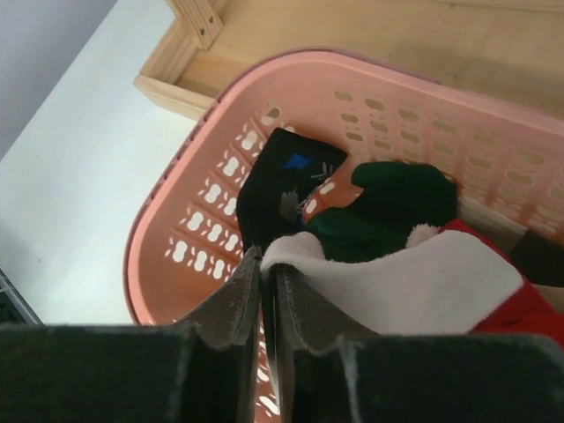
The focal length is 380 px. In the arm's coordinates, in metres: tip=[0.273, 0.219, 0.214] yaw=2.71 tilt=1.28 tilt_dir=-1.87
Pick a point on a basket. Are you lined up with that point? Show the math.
Basket: at (547, 172)
Where the gripper would land, going straight down: (362, 309)
Offset right in the image ≈ 0.121 m
Offset up in the image ≈ 0.049 m
Image right, in the arm's axes = (cos(yaw), sin(yaw)) = (cos(2.71), sin(2.71)) = (-0.908, 0.418)
Image up, in the arm's axes = (-sin(yaw), cos(yaw)) = (-0.418, -0.908)
Move = offset right × image right + offset up × image up = 0.121 × (-0.908, 0.418) + 0.049 × (-0.418, -0.908) = (-0.130, 0.006) m
Target = tip + move = (0.273, 0.219) + (-0.130, 0.006) = (0.143, 0.225) m
Distance to move = √((-0.130)² + 0.006²) = 0.130 m
Lined up (within 0.02 m)? 0.130 ≥ 0.02, so no
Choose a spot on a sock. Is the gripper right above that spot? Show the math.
Sock: at (298, 160)
Where the gripper would land, going straight down: (362, 309)
Offset right in the image ≈ -0.019 m
Offset up in the image ≈ 0.095 m
Image right, in the arm's axes = (cos(yaw), sin(yaw)) = (cos(2.71), sin(2.71)) = (-0.908, 0.418)
Image up, in the arm's axes = (-sin(yaw), cos(yaw)) = (-0.418, -0.908)
Move = offset right × image right + offset up × image up = -0.019 × (-0.908, 0.418) + 0.095 × (-0.418, -0.908) = (-0.022, -0.094) m
Target = tip + move = (0.273, 0.219) + (-0.022, -0.094) = (0.251, 0.125) m
Distance to move = √((-0.022)² + (-0.094)²) = 0.097 m
Lined up (within 0.02 m)? 0.097 ≥ 0.02, so no
